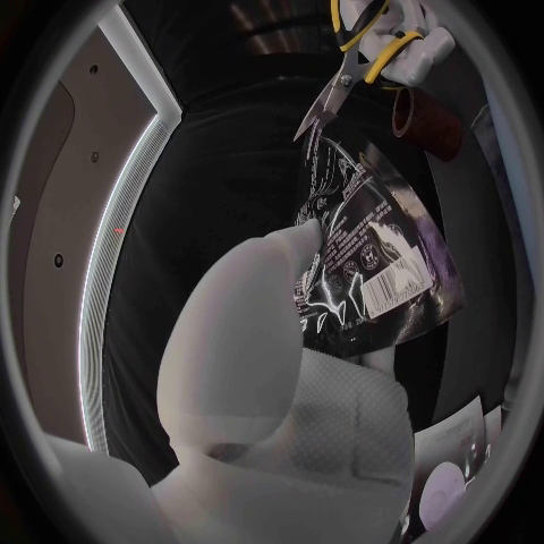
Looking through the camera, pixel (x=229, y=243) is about 24.6 inches away.
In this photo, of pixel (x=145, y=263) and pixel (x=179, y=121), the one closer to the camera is pixel (x=145, y=263).
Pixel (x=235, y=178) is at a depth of 26.9 inches.
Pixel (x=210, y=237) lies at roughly 25.9 inches from the camera.
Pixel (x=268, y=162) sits 25.7 inches from the camera.
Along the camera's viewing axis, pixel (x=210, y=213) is 26.9 inches out.
